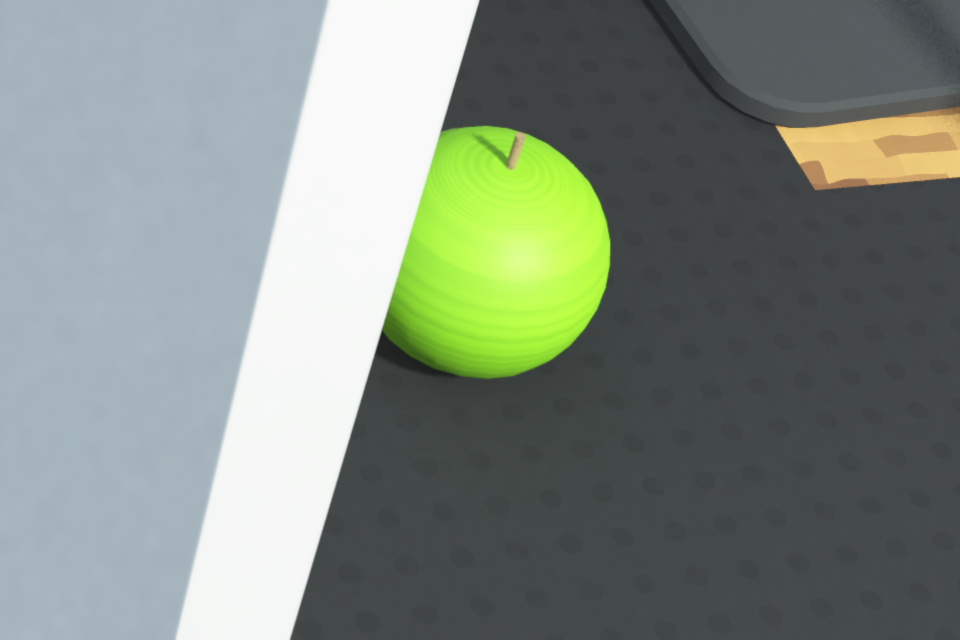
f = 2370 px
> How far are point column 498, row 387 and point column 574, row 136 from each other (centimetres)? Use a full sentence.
distance from point column 498, row 387 to point column 574, row 136 is roughly 10.6 centimetres
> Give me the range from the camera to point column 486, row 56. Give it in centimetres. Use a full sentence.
The depth at point column 486, row 56 is 69.9 centimetres.
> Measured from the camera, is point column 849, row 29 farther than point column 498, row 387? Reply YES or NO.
YES
